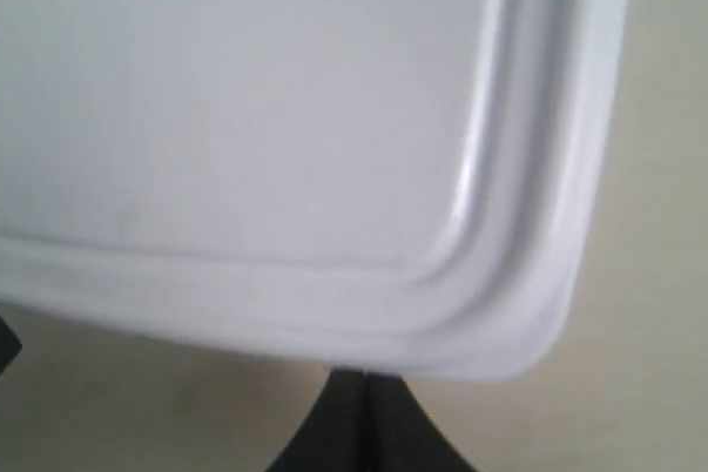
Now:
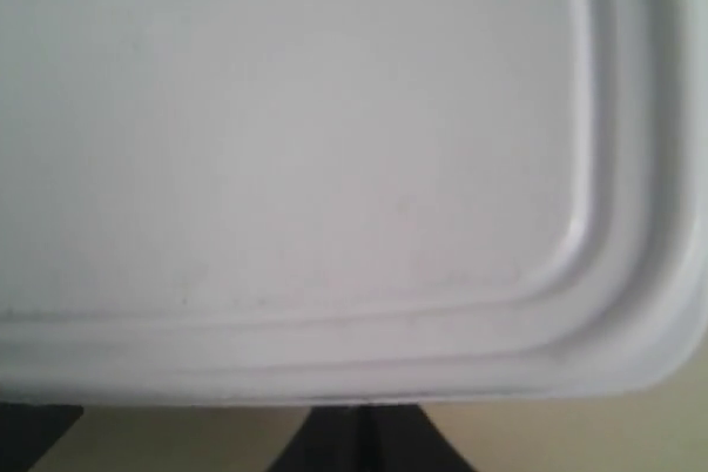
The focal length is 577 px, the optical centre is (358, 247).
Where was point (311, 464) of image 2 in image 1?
on the gripper
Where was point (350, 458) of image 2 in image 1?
on the gripper
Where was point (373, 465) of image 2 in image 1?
on the gripper
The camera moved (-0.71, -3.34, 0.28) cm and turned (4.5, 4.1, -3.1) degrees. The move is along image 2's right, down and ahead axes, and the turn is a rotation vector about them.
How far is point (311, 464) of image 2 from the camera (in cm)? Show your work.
Same point in image 1: it moves with the camera, so can't triangulate
Estimated depth ≈ 8.0 cm
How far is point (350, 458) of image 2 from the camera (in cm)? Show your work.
Same point in image 1: it moves with the camera, so can't triangulate
Estimated depth ≈ 8.3 cm
